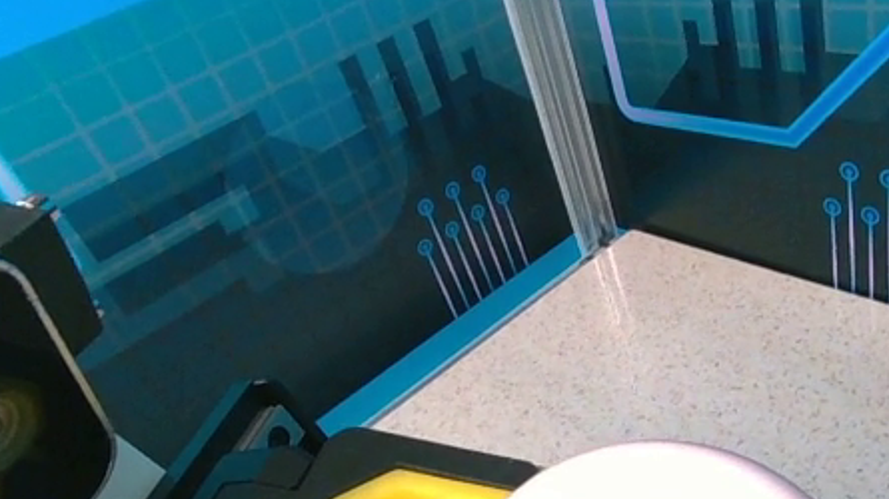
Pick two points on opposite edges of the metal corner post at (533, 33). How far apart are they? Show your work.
Real span ~ 5.3 cm
Edge pixels: (516, 38), (564, 24)
Span in the image = sqrt((564 - 516)**2 + (38 - 24)**2) = 50 px
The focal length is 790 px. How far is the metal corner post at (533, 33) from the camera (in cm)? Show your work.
Distance = focal length * real span / span in the image = 790 * 5.3 / 50 = 83.7 cm
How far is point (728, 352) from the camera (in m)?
0.709
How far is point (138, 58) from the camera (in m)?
0.612
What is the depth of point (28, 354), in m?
0.100
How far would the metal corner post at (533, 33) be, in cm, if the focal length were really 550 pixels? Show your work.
Distance = focal length * real span / span in the image = 550 * 5.3 / 50 = 58.3 cm
